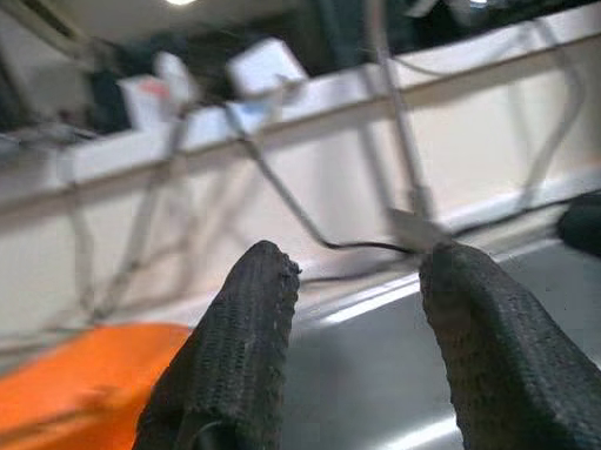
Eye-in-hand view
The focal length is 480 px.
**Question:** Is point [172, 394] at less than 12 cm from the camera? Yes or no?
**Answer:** yes

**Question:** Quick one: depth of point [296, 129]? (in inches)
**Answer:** 22.2 in

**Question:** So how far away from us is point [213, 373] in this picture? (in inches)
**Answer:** 2.5 in

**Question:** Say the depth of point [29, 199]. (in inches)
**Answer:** 20.3 in

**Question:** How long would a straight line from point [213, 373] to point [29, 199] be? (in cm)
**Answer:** 53.2 cm

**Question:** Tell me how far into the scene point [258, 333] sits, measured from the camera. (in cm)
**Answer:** 7.1 cm

